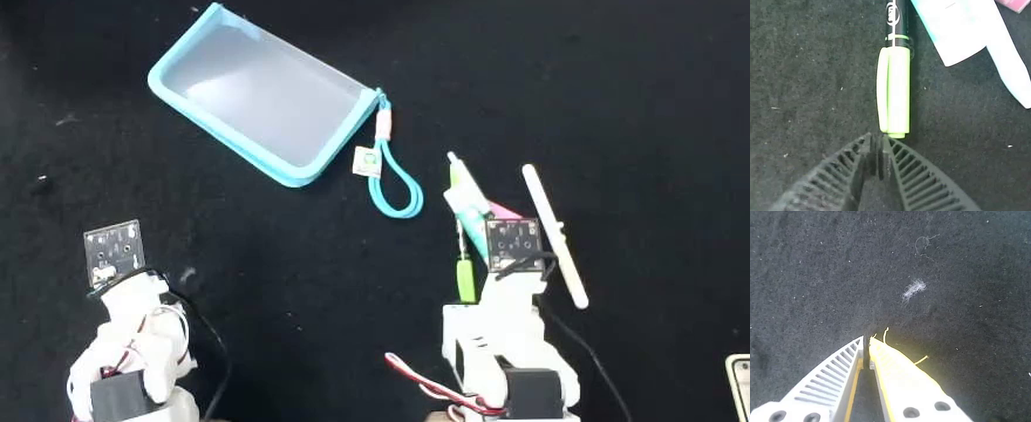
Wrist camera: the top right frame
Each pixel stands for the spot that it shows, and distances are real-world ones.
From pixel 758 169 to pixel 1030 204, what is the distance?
0.131 meters

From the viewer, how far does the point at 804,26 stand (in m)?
0.147

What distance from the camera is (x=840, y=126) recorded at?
0.142 m

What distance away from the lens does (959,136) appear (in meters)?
0.137

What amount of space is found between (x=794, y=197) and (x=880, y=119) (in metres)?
0.056

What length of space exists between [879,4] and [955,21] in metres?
0.042

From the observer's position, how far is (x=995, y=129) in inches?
5.33

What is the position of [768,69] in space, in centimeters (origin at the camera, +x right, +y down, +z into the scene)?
(-6.1, -1.8, 14.7)

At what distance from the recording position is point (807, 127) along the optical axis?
14.3 cm

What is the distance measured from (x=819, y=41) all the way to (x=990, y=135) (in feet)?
0.314

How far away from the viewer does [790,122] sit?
14.4cm

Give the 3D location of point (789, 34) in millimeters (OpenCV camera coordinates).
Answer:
(-51, -36, 147)

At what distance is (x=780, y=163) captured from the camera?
14.3 cm

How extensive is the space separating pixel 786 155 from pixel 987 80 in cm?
10.5

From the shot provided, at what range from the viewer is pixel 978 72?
13.8 centimetres

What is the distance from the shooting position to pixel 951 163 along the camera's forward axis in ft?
0.447

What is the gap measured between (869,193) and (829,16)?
0.090m

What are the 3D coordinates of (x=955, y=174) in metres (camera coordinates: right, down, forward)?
(0.031, 0.033, 0.136)
